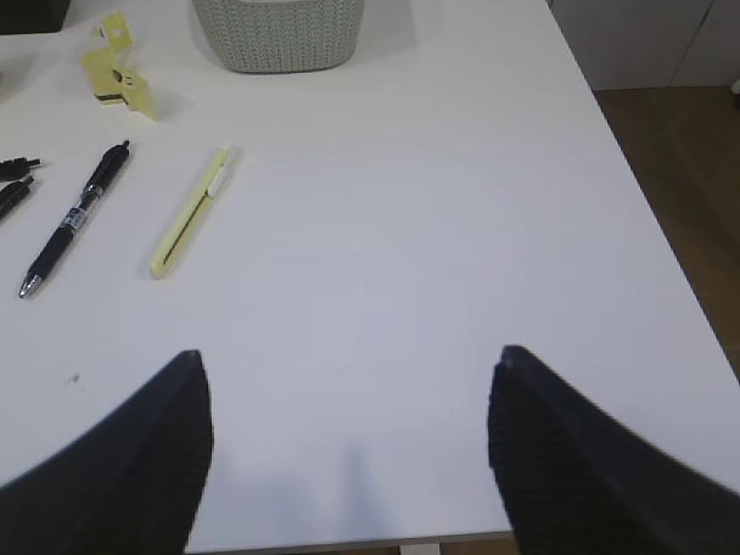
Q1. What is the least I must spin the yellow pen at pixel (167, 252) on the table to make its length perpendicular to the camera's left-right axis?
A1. 14°

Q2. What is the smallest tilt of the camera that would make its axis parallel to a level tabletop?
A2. 55°

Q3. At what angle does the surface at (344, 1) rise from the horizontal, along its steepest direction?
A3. 81°

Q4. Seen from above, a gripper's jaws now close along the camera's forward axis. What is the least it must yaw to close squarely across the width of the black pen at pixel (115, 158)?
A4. 79°

